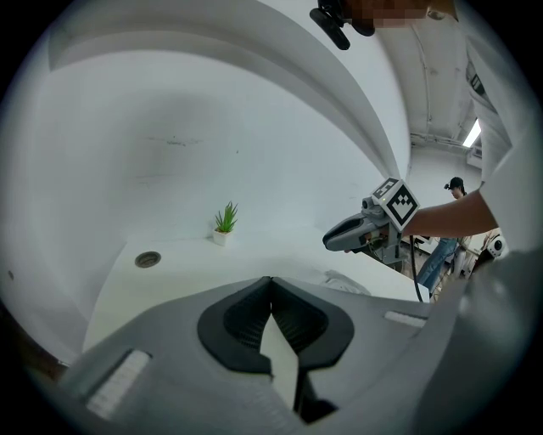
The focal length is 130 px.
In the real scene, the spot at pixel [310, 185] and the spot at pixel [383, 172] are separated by 152 centimetres, point to point.
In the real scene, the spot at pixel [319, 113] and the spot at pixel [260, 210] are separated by 53 centimetres, point to point.
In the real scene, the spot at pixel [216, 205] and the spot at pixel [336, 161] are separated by 67 centimetres, point to point.
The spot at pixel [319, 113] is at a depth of 49 centimetres.
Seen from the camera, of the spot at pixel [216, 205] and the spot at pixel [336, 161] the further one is the spot at pixel [336, 161].
